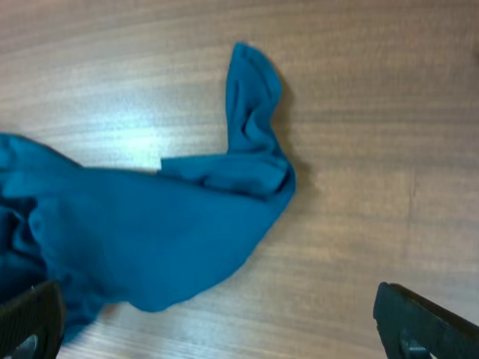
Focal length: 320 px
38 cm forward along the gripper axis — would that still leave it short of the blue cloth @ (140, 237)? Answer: no
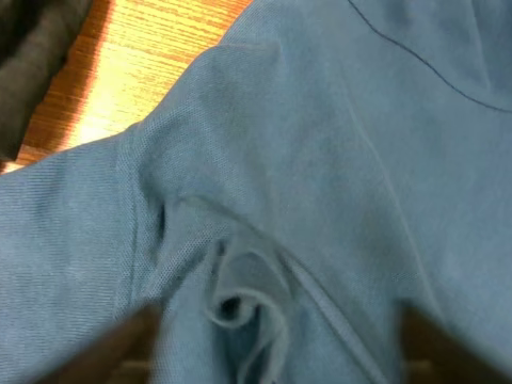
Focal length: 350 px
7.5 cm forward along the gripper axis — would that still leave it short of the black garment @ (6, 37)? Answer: yes
